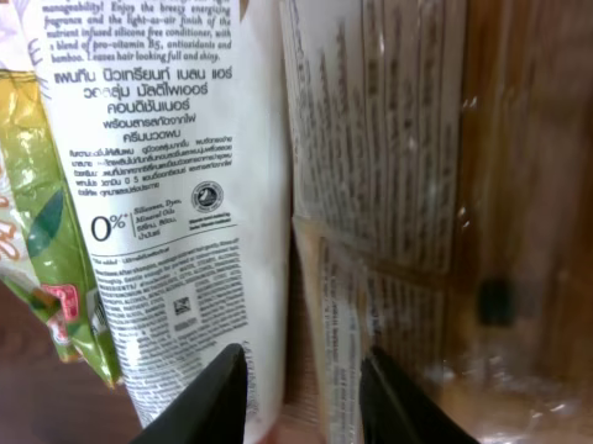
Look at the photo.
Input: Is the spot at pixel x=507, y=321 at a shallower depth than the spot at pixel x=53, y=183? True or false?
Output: true
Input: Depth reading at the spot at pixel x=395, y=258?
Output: approximately 7.7 centimeters
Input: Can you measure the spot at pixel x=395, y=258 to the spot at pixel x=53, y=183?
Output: approximately 9.5 centimeters
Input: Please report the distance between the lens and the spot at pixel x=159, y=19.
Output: approximately 8.4 centimeters
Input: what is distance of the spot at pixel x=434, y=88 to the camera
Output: approximately 6.2 centimeters
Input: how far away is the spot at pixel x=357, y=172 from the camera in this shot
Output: approximately 7.5 centimeters
